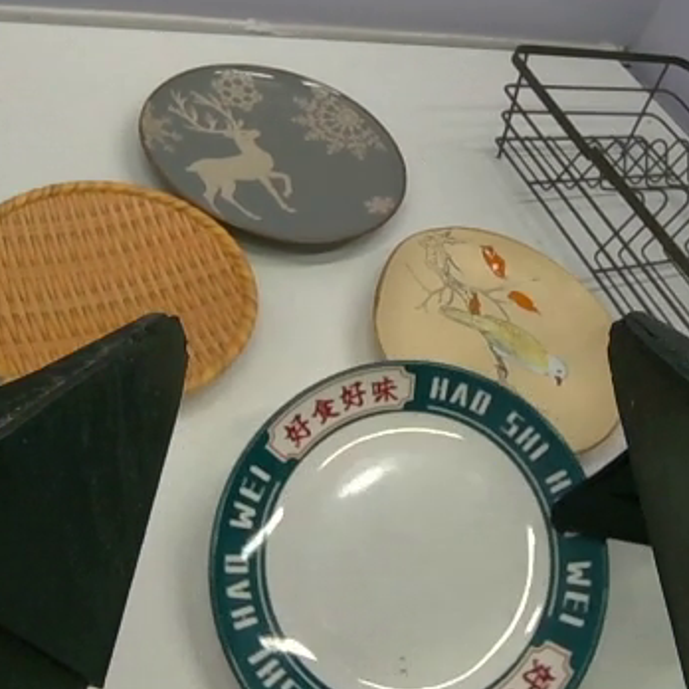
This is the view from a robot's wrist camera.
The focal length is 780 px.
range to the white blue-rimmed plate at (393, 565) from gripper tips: 30 cm.
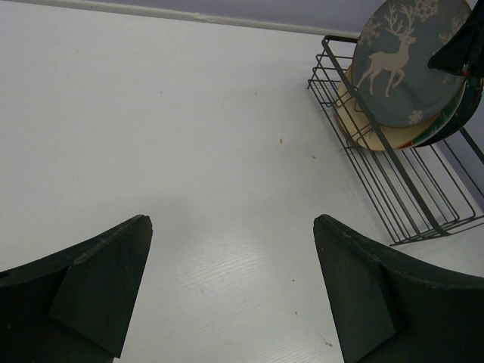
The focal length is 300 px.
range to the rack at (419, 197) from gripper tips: 38 cm.
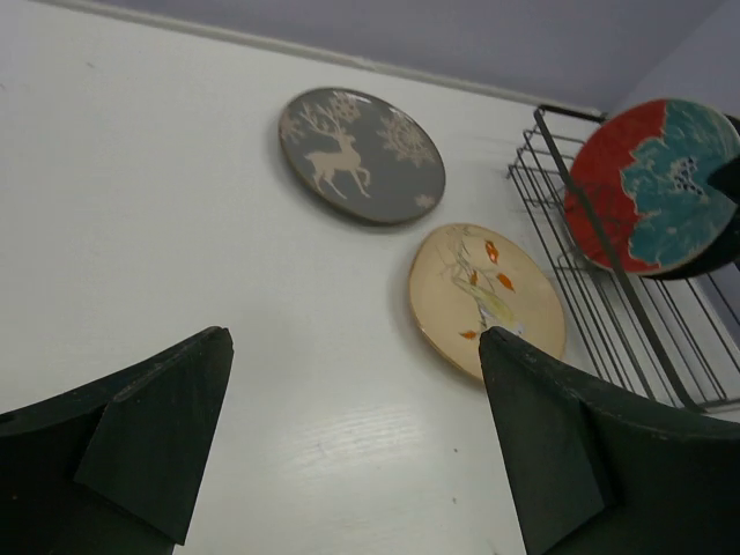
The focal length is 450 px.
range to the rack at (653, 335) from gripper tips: 39 cm.
